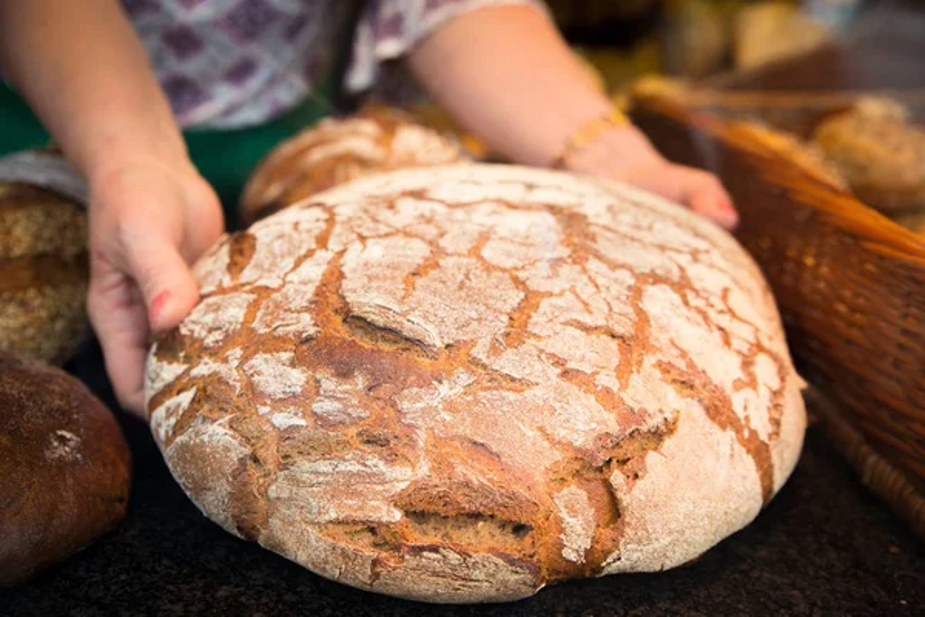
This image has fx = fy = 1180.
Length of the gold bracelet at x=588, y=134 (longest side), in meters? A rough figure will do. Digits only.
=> 0.06
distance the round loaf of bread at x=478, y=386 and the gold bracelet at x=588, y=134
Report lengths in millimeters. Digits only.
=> 306
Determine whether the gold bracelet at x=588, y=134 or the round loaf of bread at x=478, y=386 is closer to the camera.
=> round loaf of bread
